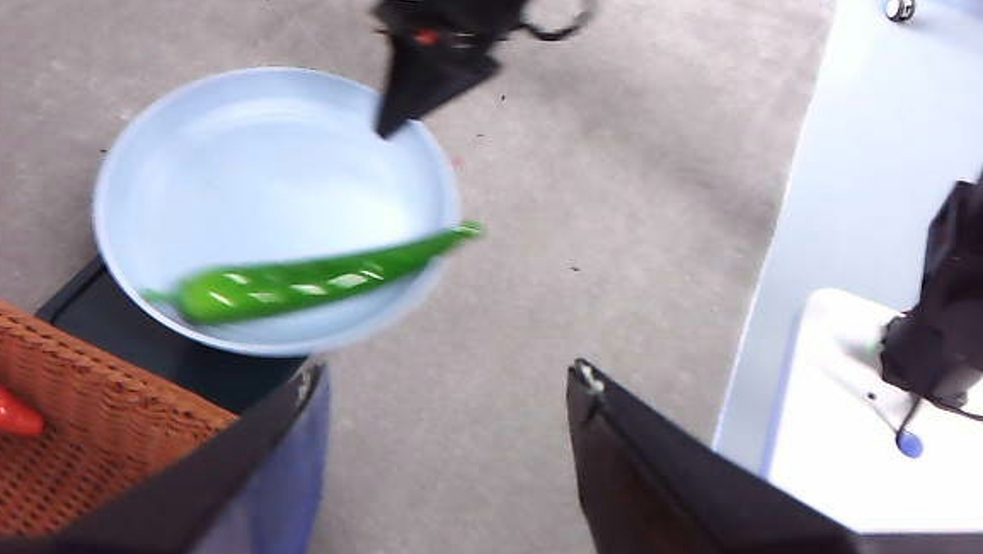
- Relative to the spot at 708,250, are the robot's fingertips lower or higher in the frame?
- Lower.
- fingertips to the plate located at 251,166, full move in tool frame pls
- Left 12.4 cm / down 5.9 cm / forward 34.9 cm.
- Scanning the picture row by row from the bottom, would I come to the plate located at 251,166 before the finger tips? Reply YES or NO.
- NO.
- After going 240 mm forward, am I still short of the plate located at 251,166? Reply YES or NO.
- YES.
